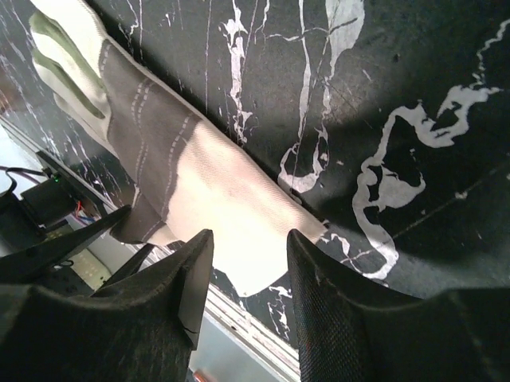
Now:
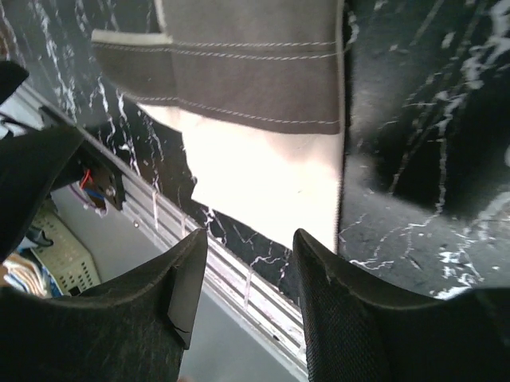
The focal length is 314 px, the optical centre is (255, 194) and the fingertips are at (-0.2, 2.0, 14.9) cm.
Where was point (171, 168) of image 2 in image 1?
[127, 197]
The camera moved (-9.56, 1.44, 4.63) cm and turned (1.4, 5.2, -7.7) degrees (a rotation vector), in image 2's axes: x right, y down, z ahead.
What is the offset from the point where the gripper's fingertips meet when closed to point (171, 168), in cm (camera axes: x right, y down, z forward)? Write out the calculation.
Same point in image 1: (127, 197)
Lens distortion: small
Corrected for the turn = (127, 197) rotated by (-1.4, -5.2, 7.7) degrees = (93, 185)
Shift in x = 93 - 171 = -78 px
Pixels from centre = 93 - 255 = -162 px
Depth = (focal length * move right - pixels from centre * move ahead) / shift = (314 * (-9.56) - (-162) * 4.63) / (-78) = (-3001.84 - (-750.06)) / (-78) = -2251.78 / (-78) = 28.9 cm
Right of the camera = (x - centre x) * depth / focal length = (171 - 255) * 28.9 / 314 = -7.7 cm
Down from the camera = (y - centre y) * depth / focal length = (168 - 194) * 28.9 / 314 = -2.4 cm
From the fingertips = (right, down, depth) - fingertips = (-7.7, -2.4, 28.9) - (-0.2, 2.0, 14.9) = (-7.5, -4.4, 14.0) cm
Would closing now pinch that exact spot? no
